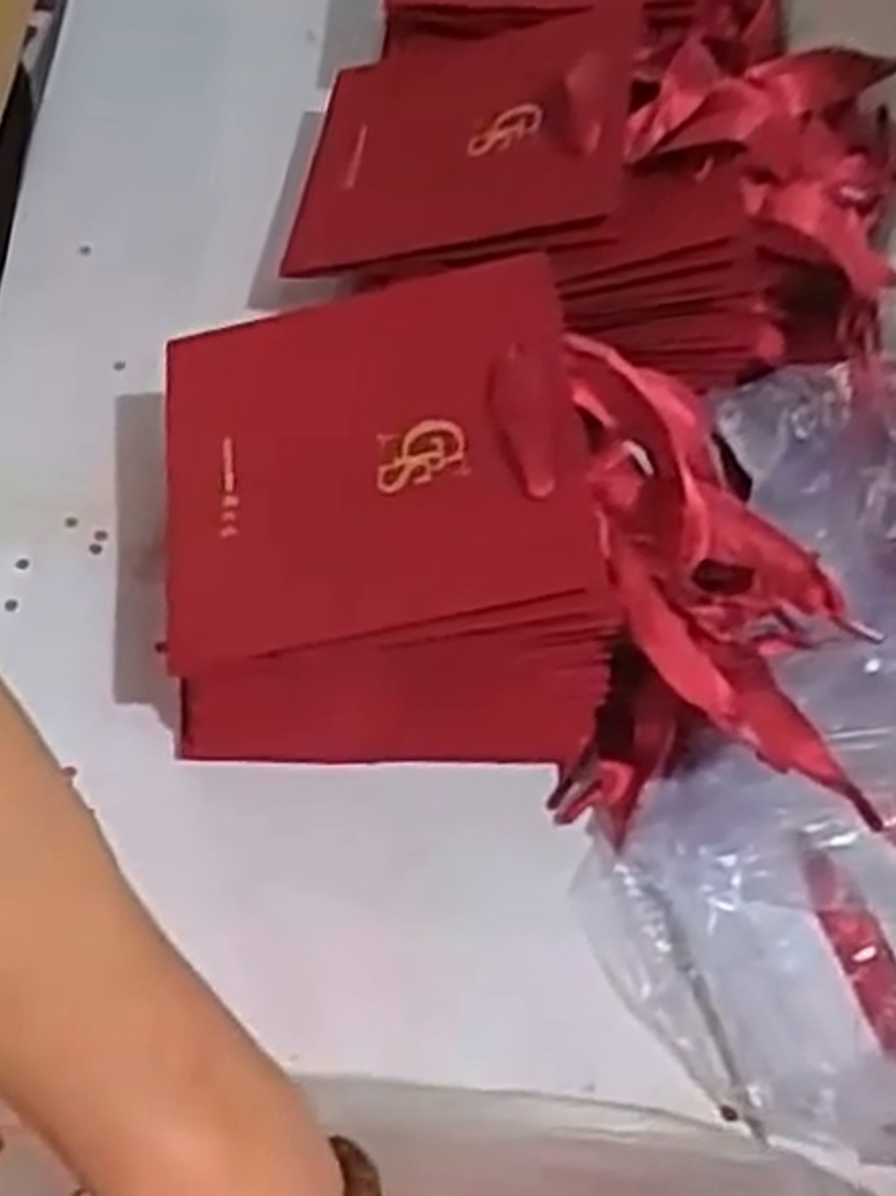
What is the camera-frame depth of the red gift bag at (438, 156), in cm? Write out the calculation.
Edge pixels: (281, 275), (640, 7)
True size across the view ≈ 18.7 cm
Size in the image = sqrt((640 - 281)^2 + (275 - 7)^2) = 448 px
Focal length ≈ 1440 px
Distance = focal length * true size / size in the image = 1440 * 18.7 / 448 = 60.1 cm
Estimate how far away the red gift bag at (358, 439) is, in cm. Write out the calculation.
Edge pixels: (165, 503), (582, 436)
True size across the view ≈ 14.0 cm
Size in the image = sqrt((582 - 165)^2 + (503 - 436)^2) = 422 px
Distance = focal length * true size / size in the image = 1440 * 14.0 / 422 = 47.8 cm
